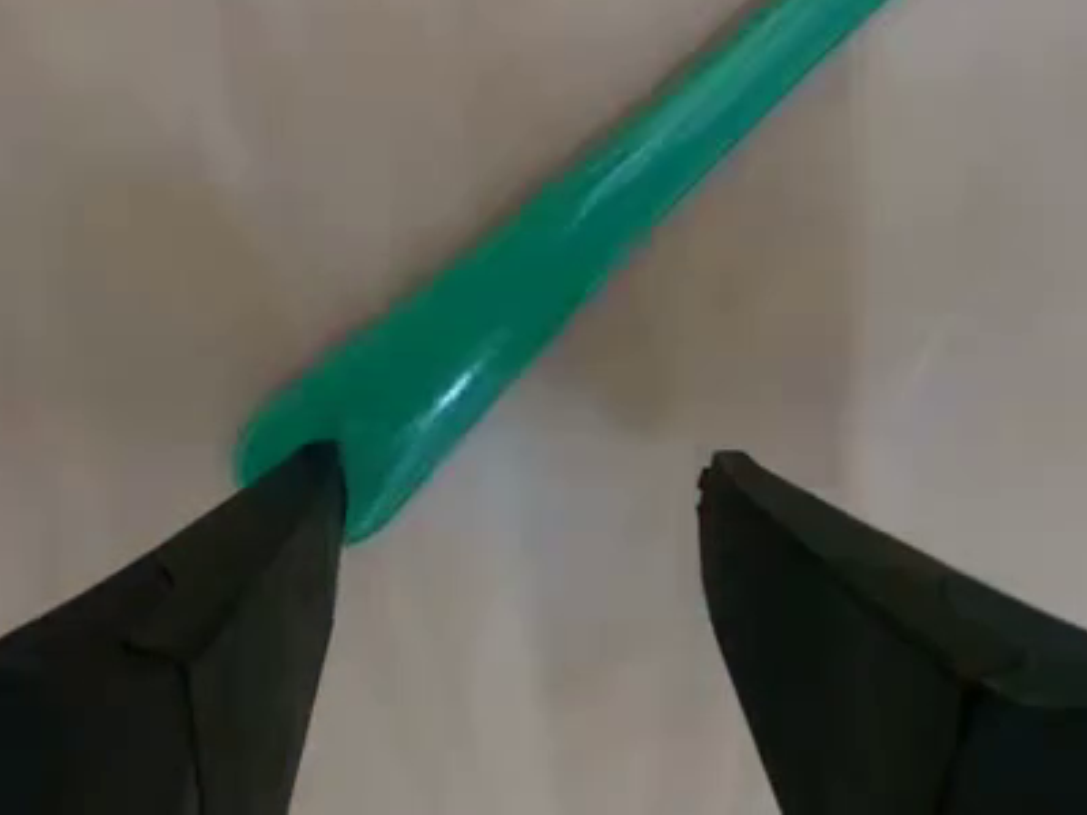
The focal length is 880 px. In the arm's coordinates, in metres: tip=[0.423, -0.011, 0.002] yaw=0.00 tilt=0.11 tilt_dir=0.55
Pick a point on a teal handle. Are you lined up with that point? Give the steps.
Teal handle: at (407, 382)
Going straight down, the gripper lands at: (515, 456)
Offset right in the image ≈ -0.015 m
Offset up in the image ≈ 0.012 m
Image right, in the arm's axes = (cos(yaw), sin(yaw)) = (cos(0.00), sin(0.00)) = (1.000, 0.000)
Image up, in the arm's axes = (-sin(yaw), cos(yaw)) = (0.000, 1.000)
Move = offset right × image right + offset up × image up = -0.015 × (1.000, 0.000) + 0.012 × (0.000, 1.000) = (-0.015, 0.012) m
New position = tip + move = (0.423, -0.011) + (-0.015, 0.012) = (0.408, 0.001) m
Length of the move = √((-0.015)² + 0.012²) = 0.019 m
Lined up (within 0.02 m)? 0.019 < 0.02, so yes
